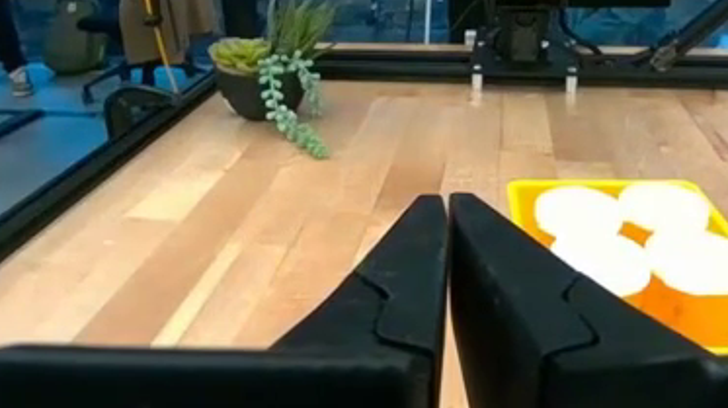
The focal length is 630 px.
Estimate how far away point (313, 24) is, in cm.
67.3
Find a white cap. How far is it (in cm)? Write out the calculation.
Location: (574, 207)
Edge pixels: (535, 211), (619, 211)
Size in pixels = 619 - 535 = 84 px
True size ≈ 4.5 cm
Distance from the camera = focal length · true size / size in pixels = 630 · 4.5 / 84 = 33.8 cm
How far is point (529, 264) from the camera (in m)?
0.077
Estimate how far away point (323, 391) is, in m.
0.035
